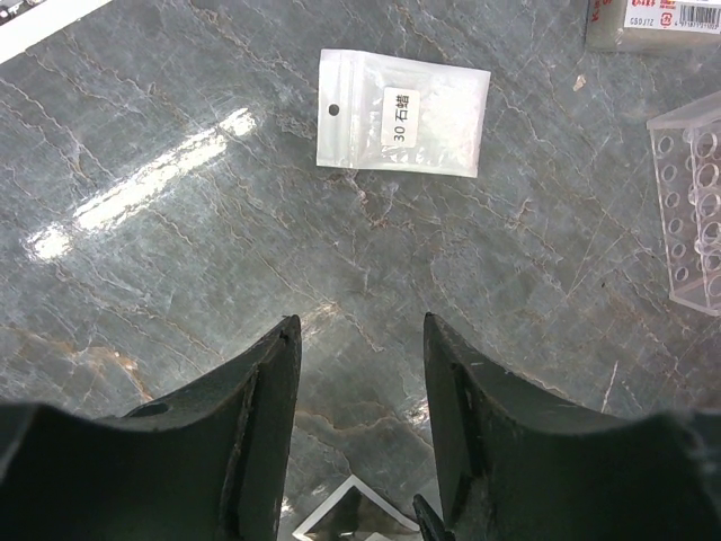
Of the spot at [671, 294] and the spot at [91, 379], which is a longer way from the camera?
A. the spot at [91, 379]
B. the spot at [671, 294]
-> B. the spot at [671, 294]
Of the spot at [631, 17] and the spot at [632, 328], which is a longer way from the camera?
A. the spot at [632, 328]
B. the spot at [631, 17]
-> A. the spot at [632, 328]
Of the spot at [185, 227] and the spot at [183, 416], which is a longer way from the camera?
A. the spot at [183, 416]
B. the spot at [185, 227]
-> B. the spot at [185, 227]
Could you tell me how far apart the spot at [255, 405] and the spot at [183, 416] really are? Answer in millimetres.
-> 18 millimetres.
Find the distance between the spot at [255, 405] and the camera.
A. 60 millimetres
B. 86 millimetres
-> B. 86 millimetres
